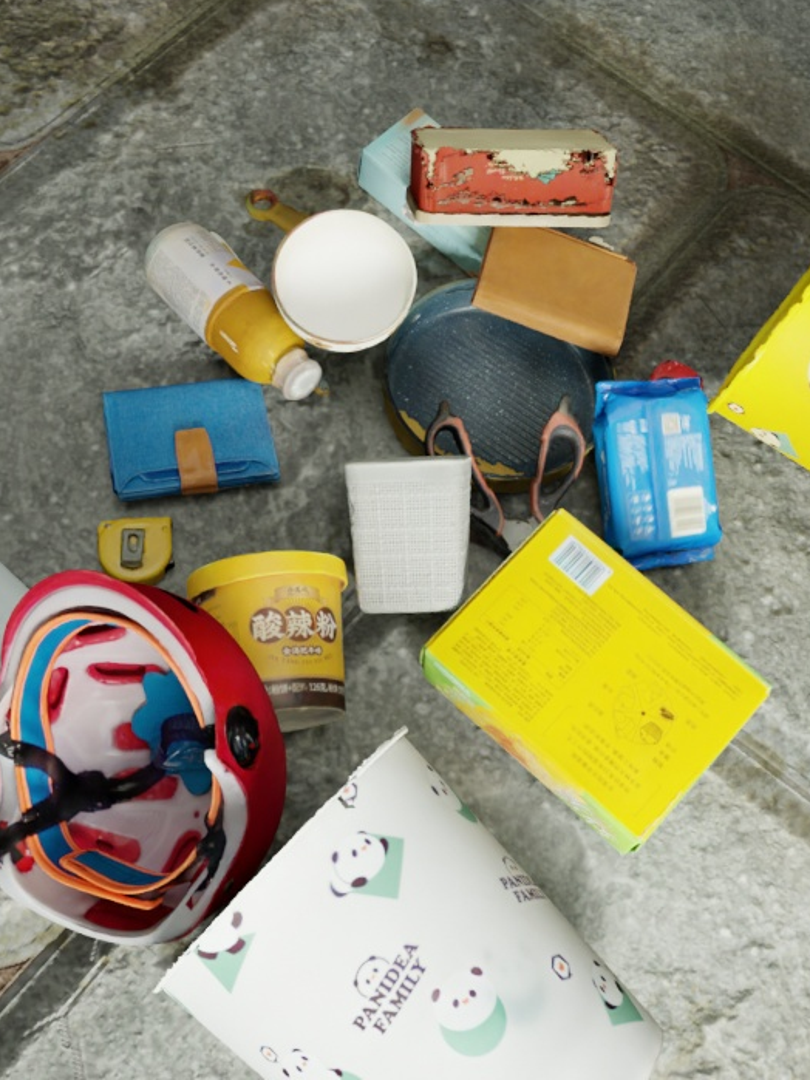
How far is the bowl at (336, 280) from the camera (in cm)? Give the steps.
Edges: (271, 278), (418, 278)
True size ≈ 11.7 cm
Apparent size = 418 - 271 = 147 px
Focal length ≈ 1420 px
Depth = focal length * true size / apparent size = 1420 * 11.7 / 147 = 113.0 cm
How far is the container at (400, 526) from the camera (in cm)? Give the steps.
Edges: (410, 457), (409, 614)
True size ≈ 11.9 cm
Apparent size = sqrt((410 - 409)^2 + (614 - 457)^2) = 157 px
Depth = focal length * true size / apparent size = 1420 * 11.9 / 157 = 107.6 cm
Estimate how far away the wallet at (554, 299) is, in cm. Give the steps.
Edges: (483, 260), (628, 312)
True size ≈ 13.1 cm
Apparent size = sqrt((628 - 483)^2 + (312 - 260)^2) = 154 px
Depth = focal length * true size / apparent size = 1420 * 13.1 / 154 = 120.8 cm
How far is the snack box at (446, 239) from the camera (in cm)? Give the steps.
Edges: (360, 151), (483, 261)
True size ≈ 14.8 cm
Apparent size = sqrt((483 - 360)^2 + (261 - 151)^2) = 165 px
Depth = focal length * true size / apparent size = 1420 * 14.8 / 165 = 127.4 cm
